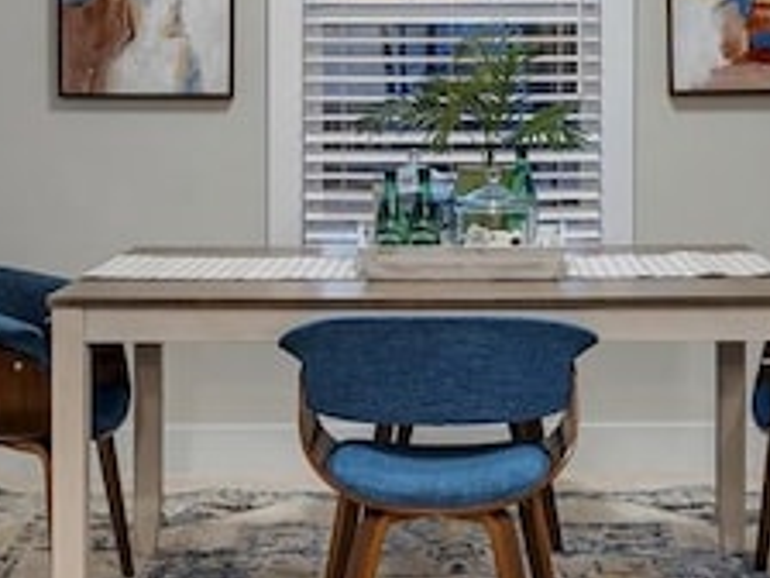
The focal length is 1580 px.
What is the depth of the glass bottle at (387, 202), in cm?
356.2
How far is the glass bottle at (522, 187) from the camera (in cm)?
360.4
